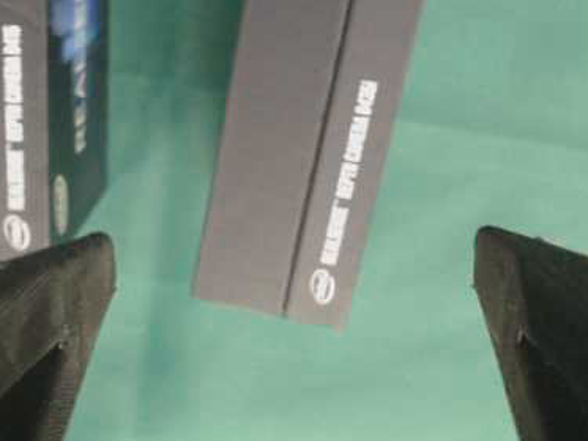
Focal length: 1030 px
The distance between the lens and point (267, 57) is 0.31 m.
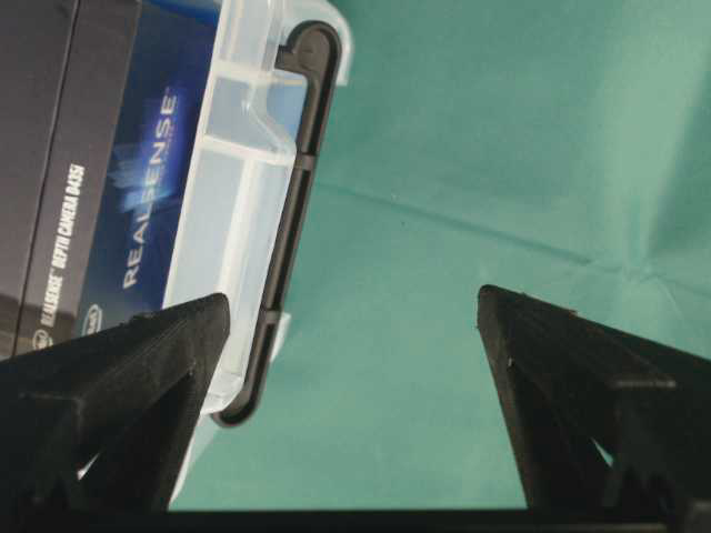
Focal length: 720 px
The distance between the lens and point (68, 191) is 0.25 m.
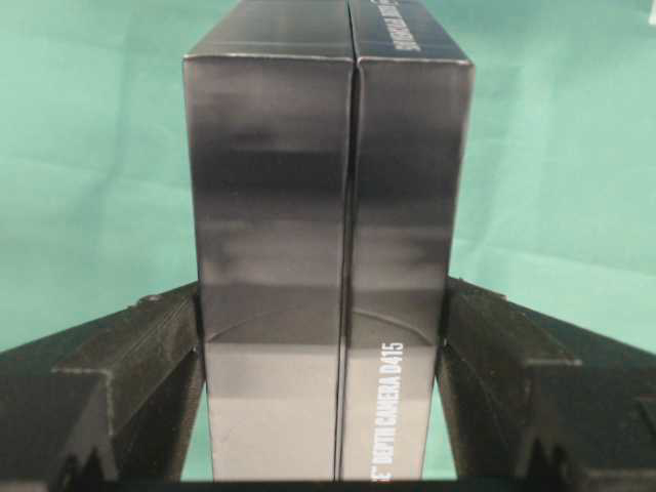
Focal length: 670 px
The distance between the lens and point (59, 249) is 0.46 m.
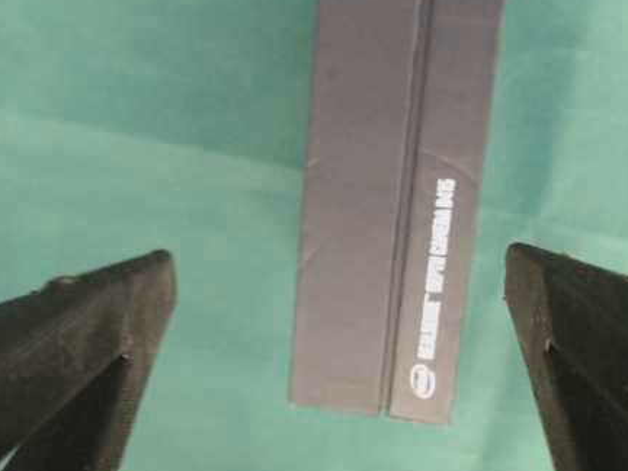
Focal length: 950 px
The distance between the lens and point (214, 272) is 0.40 m.
